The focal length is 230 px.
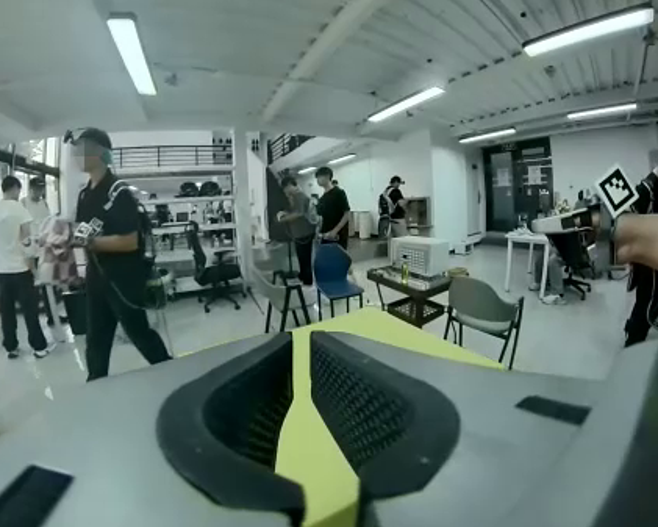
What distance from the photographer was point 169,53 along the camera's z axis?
5.536ft

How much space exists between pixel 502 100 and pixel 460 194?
289.5 centimetres

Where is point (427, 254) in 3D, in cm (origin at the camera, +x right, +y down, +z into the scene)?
(87.5, -6.6, 207.4)

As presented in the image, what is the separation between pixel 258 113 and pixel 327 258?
3385mm

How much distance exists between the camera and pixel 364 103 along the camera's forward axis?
156.74 inches

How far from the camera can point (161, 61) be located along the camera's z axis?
70.04 inches

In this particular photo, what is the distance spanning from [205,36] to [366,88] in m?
2.69

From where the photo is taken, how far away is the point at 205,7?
3.857ft

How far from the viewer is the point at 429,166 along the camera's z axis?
217.21 inches

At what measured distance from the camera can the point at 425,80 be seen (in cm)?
306.3

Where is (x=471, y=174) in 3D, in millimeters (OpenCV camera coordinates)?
(4425, -2547, 6462)

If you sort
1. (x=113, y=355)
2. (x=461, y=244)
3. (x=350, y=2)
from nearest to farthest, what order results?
(x=350, y=2), (x=113, y=355), (x=461, y=244)

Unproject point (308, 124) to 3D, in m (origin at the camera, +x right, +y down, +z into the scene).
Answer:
(-0.398, -3.036, 4.608)

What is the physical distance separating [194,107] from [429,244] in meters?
4.33

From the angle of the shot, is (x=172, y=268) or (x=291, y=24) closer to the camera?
(x=291, y=24)

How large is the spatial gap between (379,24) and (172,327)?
4.39m

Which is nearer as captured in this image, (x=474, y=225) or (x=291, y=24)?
(x=291, y=24)

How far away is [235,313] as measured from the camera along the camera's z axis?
3217 mm

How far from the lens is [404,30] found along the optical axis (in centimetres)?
184.8

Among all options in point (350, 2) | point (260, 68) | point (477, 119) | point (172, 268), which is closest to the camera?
point (350, 2)

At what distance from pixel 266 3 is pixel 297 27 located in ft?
1.60

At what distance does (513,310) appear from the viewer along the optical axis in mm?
1479

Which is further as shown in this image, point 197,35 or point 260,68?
point 260,68
